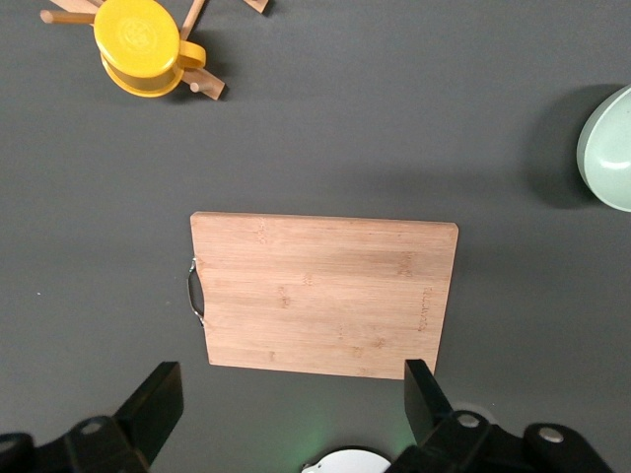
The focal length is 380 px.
- Say how far the tool tip is from the wooden cutting board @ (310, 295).
A: 13.4 inches
B: 20.4 inches
- A
